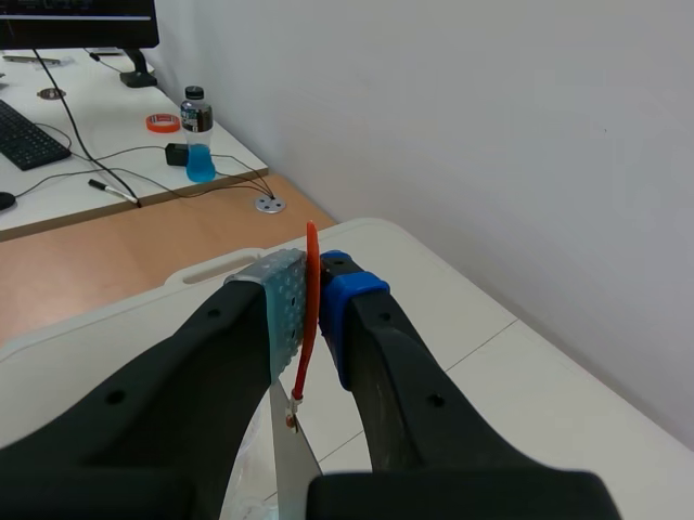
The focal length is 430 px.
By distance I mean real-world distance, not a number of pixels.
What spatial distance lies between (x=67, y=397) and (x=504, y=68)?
2.141 feet

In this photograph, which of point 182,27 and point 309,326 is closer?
point 309,326

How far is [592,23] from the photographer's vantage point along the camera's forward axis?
0.497 meters

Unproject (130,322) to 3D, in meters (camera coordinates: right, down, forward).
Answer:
(-0.239, 0.070, 0.452)

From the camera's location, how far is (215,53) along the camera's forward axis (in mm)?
1219

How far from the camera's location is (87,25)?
114.3 cm

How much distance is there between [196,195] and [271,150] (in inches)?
9.81

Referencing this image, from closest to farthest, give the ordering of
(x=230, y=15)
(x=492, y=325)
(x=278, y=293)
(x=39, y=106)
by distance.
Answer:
1. (x=278, y=293)
2. (x=492, y=325)
3. (x=230, y=15)
4. (x=39, y=106)

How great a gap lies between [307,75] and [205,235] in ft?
1.368

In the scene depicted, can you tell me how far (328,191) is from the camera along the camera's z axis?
1.020 metres

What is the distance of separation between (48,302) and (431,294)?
64.9 cm

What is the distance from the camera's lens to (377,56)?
76.3 centimetres

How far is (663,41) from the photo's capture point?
0.453m

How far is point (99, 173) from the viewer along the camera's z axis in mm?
1013

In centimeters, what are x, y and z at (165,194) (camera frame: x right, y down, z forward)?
(-44.4, -14.9, 100.0)

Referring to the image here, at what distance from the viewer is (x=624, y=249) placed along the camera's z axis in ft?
1.817

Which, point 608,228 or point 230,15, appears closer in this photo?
point 608,228

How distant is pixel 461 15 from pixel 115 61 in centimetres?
149.0

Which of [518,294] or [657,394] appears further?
[518,294]

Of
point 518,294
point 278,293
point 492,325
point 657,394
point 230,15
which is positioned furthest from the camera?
point 230,15

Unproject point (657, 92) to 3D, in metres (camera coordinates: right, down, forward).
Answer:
(0.343, -0.186, 0.471)

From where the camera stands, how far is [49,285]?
0.750 meters

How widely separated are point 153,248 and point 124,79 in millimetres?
913
